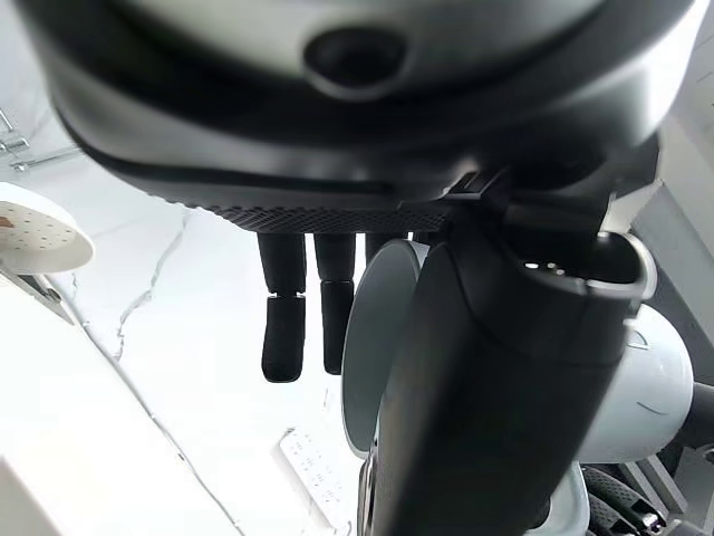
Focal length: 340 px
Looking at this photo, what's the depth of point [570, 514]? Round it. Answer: 11 cm
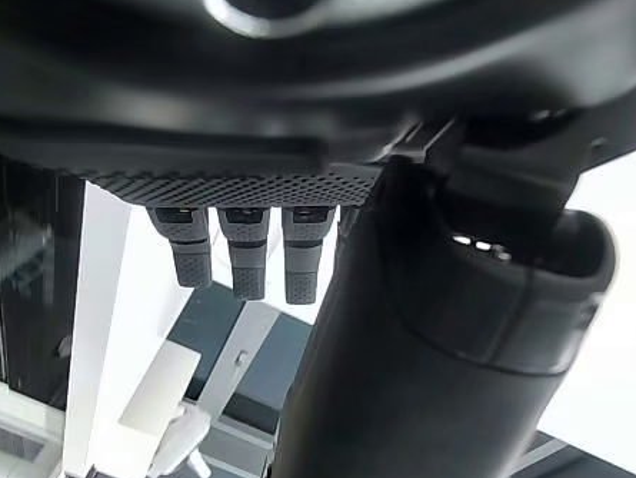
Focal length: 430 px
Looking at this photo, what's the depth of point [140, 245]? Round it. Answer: 40 cm
